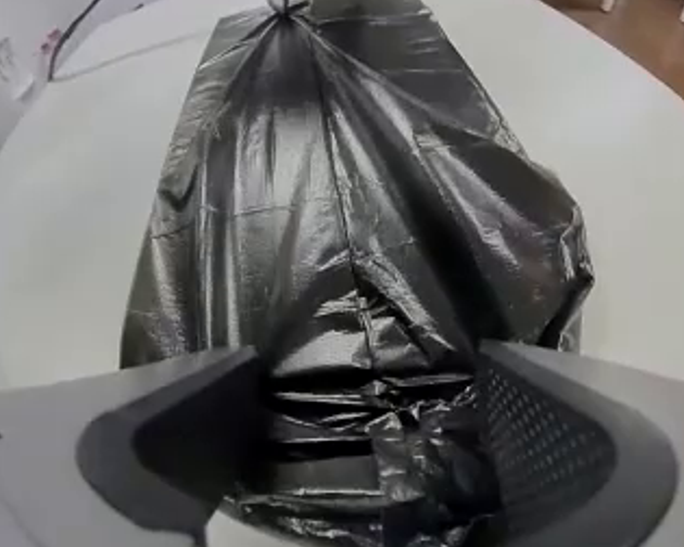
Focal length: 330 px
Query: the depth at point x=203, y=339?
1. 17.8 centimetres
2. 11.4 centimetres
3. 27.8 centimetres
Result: 2. 11.4 centimetres
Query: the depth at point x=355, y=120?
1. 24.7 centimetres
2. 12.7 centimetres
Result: 2. 12.7 centimetres
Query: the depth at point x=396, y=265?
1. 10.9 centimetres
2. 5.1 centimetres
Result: 1. 10.9 centimetres
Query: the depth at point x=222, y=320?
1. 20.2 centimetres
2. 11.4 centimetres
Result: 2. 11.4 centimetres
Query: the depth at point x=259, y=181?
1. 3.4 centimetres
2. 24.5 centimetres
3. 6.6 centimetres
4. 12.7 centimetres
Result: 4. 12.7 centimetres
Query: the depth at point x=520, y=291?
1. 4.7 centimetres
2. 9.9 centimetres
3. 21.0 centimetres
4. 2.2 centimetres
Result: 2. 9.9 centimetres
